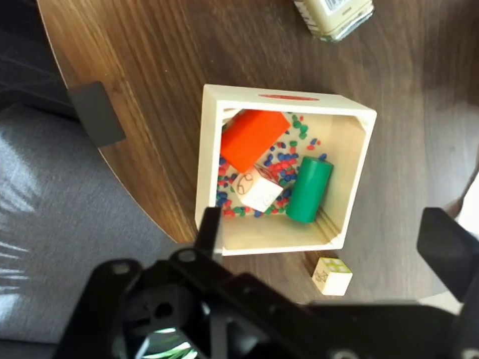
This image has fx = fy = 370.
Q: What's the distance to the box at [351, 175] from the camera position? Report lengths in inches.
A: Depth: 12.9in.
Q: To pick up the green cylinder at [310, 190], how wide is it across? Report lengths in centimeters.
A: Best guess: 3.0cm.
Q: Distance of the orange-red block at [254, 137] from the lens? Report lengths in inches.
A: The orange-red block at [254, 137] sits about 12.0in away.
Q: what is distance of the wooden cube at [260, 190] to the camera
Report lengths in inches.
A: Around 13.0in.
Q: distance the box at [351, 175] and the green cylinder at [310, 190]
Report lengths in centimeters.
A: Approximately 4.3cm.
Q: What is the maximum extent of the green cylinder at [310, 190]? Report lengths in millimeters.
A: It comes to about 65mm.
